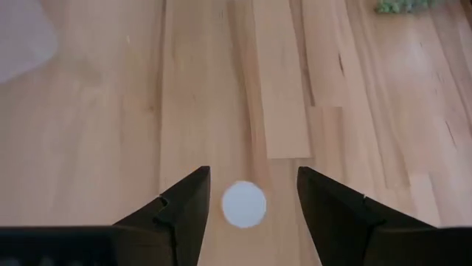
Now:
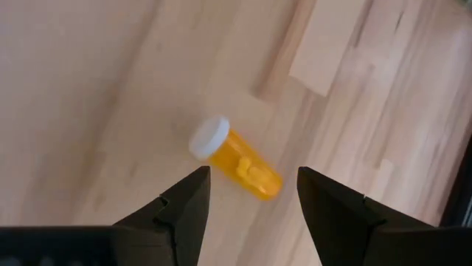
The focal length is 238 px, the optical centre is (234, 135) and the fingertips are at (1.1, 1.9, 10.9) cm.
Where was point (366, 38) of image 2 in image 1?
[319, 93]
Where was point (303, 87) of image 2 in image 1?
[286, 159]
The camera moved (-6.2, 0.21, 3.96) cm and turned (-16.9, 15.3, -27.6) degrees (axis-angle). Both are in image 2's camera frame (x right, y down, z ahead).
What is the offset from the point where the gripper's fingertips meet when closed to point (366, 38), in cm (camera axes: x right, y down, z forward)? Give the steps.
In image 1: (319, 93)
Lens distortion: small
Corrected for the turn = (319, 93) rotated by (16.9, -15.3, 27.6) degrees = (284, 54)
Disparity in x = 284 - 366 = -82 px
Pixels from centre = 284 - 234 = 50 px
Depth = (focal length * move right - pixels from centre * move ahead) / disparity = (238 * (-6.2) - 50 * 3.96) / (-82) = (-1475.6 - 198) / (-82) = -1673.6 / (-82) = 20.4 cm
Right of the camera: about 11.5 cm
Down from the camera: about -8.5 cm
From the fingertips = (right, down, depth) - fingertips = (11.5, -8.5, 20.4) - (1.1, 1.9, 10.9) = (10.4, -10.4, 9.5) cm
If I closed now, would that point be between the fingertips? no
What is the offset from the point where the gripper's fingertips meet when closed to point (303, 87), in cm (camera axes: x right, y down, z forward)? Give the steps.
In image 1: (286, 159)
Lens distortion: small
Corrected for the turn = (286, 159) rotated by (16.9, -15.3, 27.6) degrees = (224, 97)
Disparity in x = 224 - 303 = -79 px
Pixels from centre = 224 - 234 = -10 px
Depth = (focal length * move right - pixels from centre * move ahead) / disparity = (238 * (-6.2) - (-10) * 3.96) / (-79) = (-1475.6 - (-39.6)) / (-79) = -1436 / (-79) = 18.2 cm
Right of the camera = (x - centre x) * depth / focal length = (303 - 234) * 18.2 / 238 = 5.3 cm
Down from the camera = (y - centre y) * depth / focal length = (87 - 135) * 18.2 / 238 = -3.7 cm
From the fingertips = (right, down, depth) - fingertips = (5.3, -3.7, 18.2) - (1.1, 1.9, 10.9) = (4.2, -5.6, 7.3) cm
If I closed now, would that point be between the fingertips? no
